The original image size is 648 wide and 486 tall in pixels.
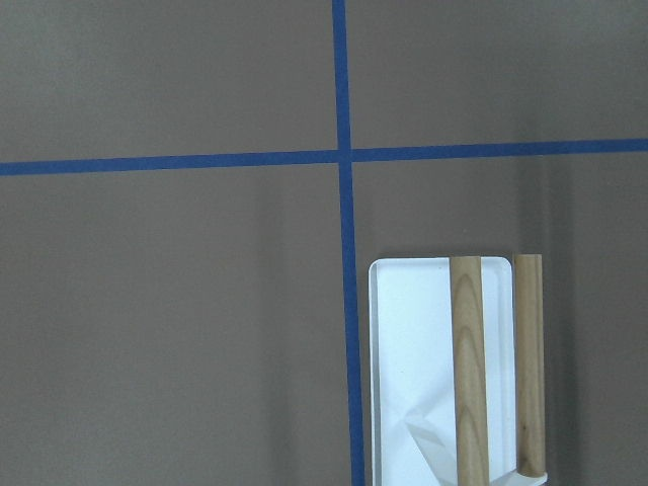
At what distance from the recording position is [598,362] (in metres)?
0.357

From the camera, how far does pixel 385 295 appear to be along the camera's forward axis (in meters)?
0.358

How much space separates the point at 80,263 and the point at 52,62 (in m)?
0.159

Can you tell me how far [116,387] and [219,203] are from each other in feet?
0.525

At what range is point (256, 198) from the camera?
36.1 centimetres

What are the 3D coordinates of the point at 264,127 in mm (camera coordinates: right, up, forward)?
(-46, 92, 363)

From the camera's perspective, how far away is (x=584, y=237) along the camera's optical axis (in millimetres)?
360

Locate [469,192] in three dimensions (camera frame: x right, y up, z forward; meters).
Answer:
(0.111, 0.041, 0.362)

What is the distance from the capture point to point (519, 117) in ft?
1.192

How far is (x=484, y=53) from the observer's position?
36.5 centimetres

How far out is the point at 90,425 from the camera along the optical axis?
1.169 feet

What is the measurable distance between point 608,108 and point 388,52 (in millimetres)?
176

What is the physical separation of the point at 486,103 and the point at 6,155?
373 mm

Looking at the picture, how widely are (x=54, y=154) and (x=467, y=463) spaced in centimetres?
35.5

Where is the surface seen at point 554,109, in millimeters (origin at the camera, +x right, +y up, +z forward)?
(178, 105, 364)

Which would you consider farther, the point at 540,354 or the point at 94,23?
the point at 94,23

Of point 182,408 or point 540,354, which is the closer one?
point 540,354

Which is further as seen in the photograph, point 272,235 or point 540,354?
point 272,235

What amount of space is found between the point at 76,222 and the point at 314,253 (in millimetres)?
184

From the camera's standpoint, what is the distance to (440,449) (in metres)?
0.295

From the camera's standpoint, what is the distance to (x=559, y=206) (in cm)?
36.1
